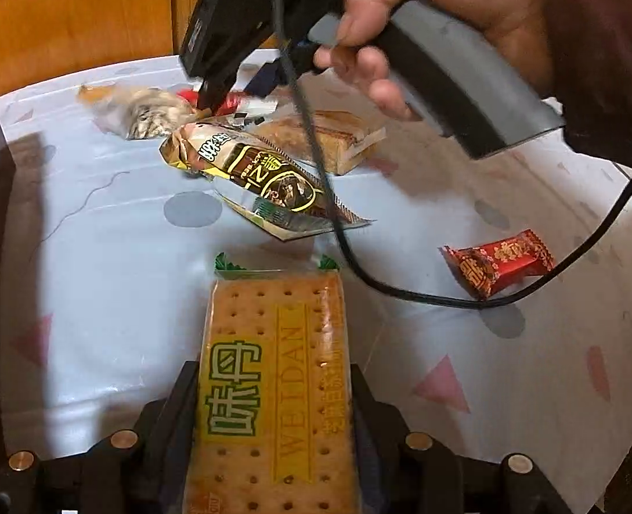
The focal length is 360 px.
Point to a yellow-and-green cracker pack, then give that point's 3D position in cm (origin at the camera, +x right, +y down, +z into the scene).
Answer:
(276, 395), at (-1.1, 3.9, 9.6)

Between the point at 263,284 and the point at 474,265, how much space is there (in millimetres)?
114

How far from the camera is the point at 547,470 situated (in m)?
0.113

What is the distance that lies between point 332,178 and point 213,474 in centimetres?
18.5

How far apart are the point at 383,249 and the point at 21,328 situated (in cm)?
17.9

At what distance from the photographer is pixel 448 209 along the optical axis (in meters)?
0.228

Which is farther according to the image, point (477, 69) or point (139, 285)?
point (139, 285)

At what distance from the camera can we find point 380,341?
14.5 centimetres

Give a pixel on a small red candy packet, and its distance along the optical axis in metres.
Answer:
(499, 261), 0.171 metres

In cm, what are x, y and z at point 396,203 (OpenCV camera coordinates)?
(5.1, -3.3, 21.9)

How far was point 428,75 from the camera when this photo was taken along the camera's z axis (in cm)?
12.5

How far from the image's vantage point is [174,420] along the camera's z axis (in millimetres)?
75

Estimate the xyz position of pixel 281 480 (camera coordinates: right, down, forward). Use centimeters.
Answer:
(-0.7, 5.7, 7.8)

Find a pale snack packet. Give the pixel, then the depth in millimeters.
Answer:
(140, 113), 205 millimeters

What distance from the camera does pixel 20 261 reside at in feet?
0.440

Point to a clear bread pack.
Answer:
[325, 139]

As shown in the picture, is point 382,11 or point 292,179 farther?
point 292,179

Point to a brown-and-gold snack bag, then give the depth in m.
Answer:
[262,180], 0.166 m

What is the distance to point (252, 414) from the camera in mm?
91

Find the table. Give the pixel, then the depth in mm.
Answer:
[116, 279], 140 mm

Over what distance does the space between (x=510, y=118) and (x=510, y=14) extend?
0.152ft

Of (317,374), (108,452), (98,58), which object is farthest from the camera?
(98,58)

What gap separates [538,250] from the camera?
187 mm
